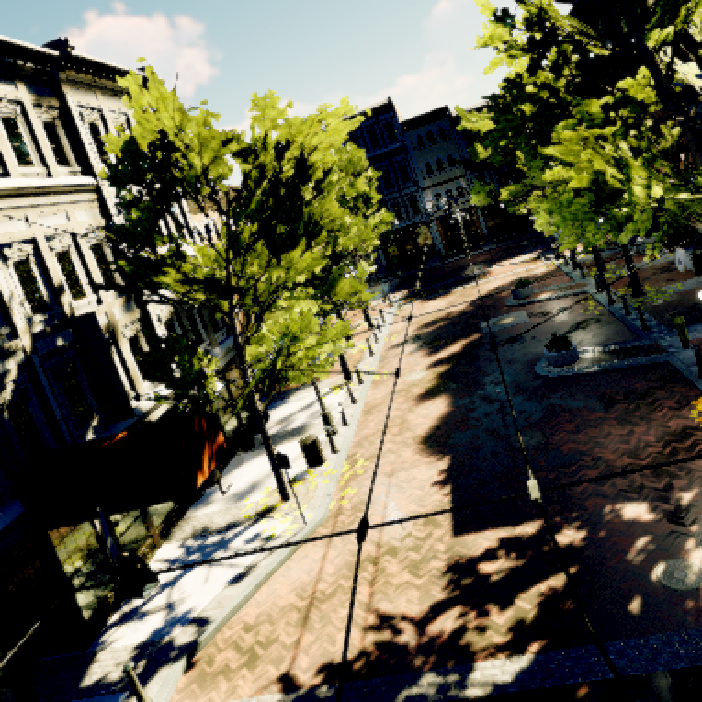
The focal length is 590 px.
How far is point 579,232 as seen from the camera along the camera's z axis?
22641 mm

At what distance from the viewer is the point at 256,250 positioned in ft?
55.2

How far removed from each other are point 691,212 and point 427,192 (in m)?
41.4

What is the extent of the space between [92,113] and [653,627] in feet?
63.1

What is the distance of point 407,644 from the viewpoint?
10.8m

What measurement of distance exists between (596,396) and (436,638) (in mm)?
9110

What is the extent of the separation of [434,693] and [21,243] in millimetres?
12965

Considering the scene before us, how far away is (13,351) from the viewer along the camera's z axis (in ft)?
43.4

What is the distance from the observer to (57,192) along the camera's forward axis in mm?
15613

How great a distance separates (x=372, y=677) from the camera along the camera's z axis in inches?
410

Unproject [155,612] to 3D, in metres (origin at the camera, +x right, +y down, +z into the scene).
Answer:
(-4.40, 5.76, 14.03)

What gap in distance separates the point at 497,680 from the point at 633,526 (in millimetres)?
4087

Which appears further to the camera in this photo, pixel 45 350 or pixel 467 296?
pixel 467 296

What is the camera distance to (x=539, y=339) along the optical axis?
23.1m

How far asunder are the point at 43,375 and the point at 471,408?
40.1ft

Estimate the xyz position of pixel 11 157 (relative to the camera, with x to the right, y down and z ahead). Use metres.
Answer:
(-8.64, -4.97, 14.36)

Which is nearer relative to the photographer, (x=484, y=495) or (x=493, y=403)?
(x=484, y=495)

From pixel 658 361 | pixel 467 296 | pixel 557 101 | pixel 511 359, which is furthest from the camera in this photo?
pixel 467 296

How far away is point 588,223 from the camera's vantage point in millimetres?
13514

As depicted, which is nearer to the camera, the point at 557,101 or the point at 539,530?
the point at 539,530

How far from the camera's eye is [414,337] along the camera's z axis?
29408 millimetres

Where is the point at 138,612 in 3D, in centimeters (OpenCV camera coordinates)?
(-485, 586, 1426)

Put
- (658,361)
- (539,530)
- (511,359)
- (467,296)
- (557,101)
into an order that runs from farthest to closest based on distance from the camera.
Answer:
1. (467,296)
2. (511,359)
3. (658,361)
4. (557,101)
5. (539,530)
